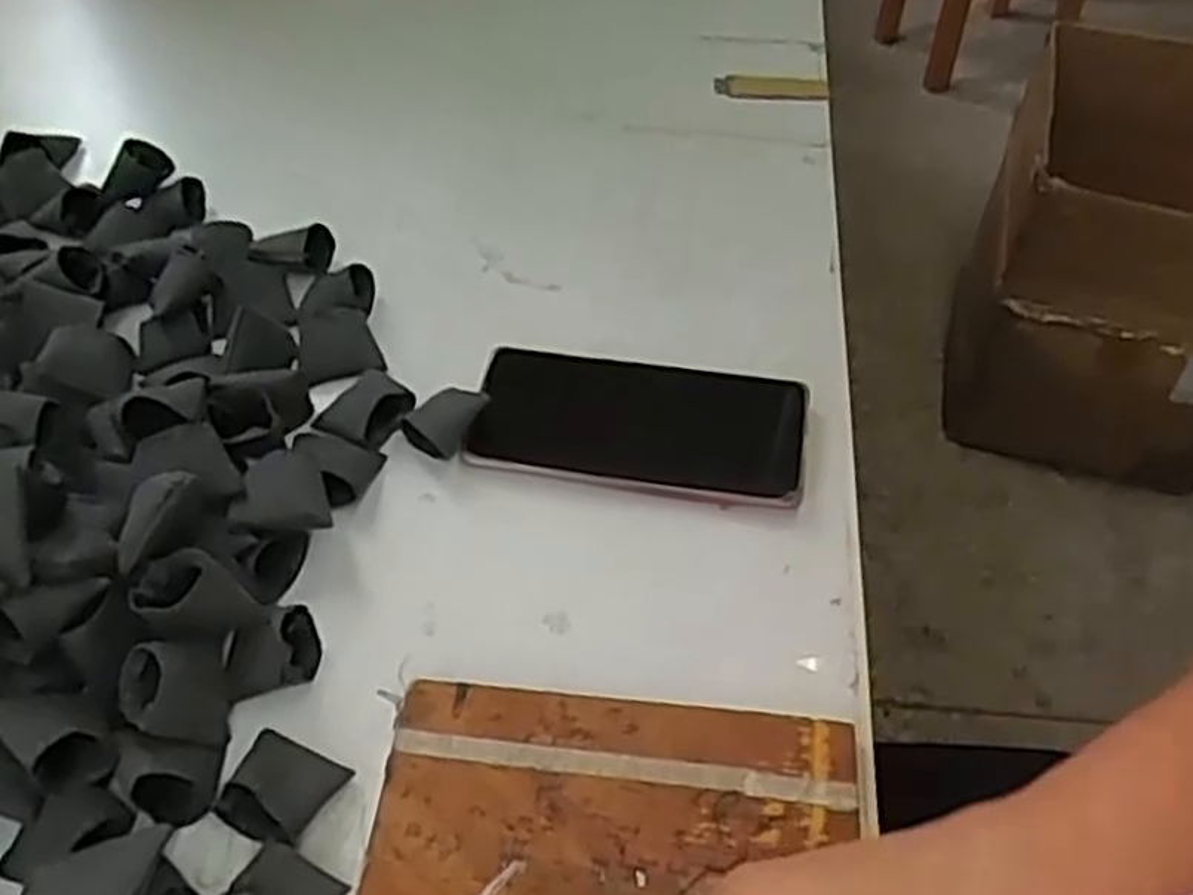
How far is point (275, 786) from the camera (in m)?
0.381
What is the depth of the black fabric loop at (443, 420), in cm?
50.9
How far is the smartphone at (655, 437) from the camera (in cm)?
51.6
